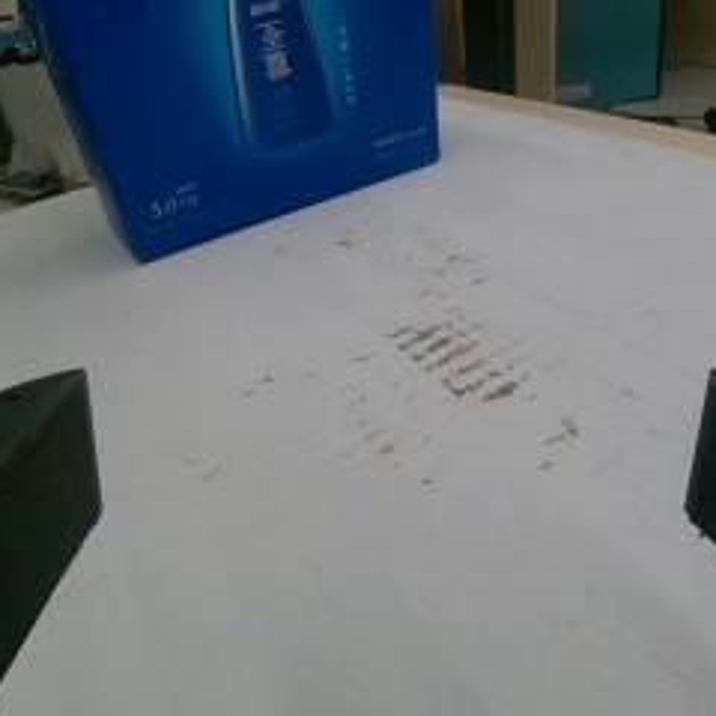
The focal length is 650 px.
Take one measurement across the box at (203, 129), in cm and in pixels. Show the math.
True size: about 25.6 cm
Opposite edges: (76, 129), (437, 129)
Apparent size = 437 - 76 = 361 px
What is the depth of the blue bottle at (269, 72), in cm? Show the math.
True size: about 5.6 cm
Opposite edges: (237, 77), (320, 66)
Apparent size = sqrt((320 - 237)^2 + (77 - 66)^2) = 84 px
Depth = focal length * true size / apparent size = 650 * 5.6 / 84 = 43.3 cm
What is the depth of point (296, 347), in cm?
31.5
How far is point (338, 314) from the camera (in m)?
0.335
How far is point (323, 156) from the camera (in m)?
0.457
